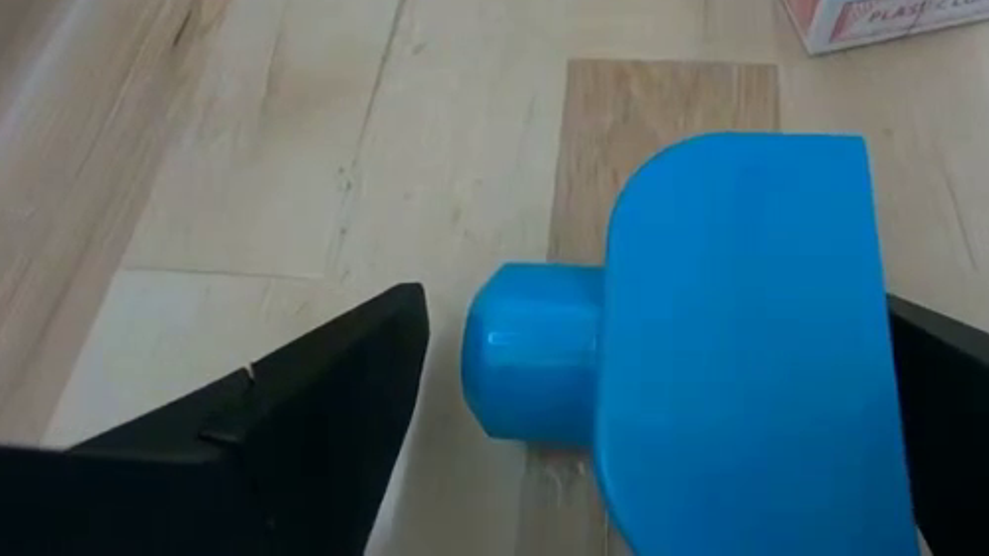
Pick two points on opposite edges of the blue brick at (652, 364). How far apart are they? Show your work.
Physical span: about 6.0 cm
Endpoints: (463, 389), (888, 334)
Span in the image = sqrt((888 - 463)^2 + (389 - 334)^2) = 429 px
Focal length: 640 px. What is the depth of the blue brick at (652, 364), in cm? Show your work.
Depth = focal length * physical span / span in the image = 640 * 6.0 / 429 = 9.0 cm
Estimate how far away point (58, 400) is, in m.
0.116
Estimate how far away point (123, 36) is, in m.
0.158
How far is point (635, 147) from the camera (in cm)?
13.5
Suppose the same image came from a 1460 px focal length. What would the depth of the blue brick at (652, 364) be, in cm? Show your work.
Depth = focal length * physical span / span in the image = 1460 * 6.0 / 429 = 20.4 cm
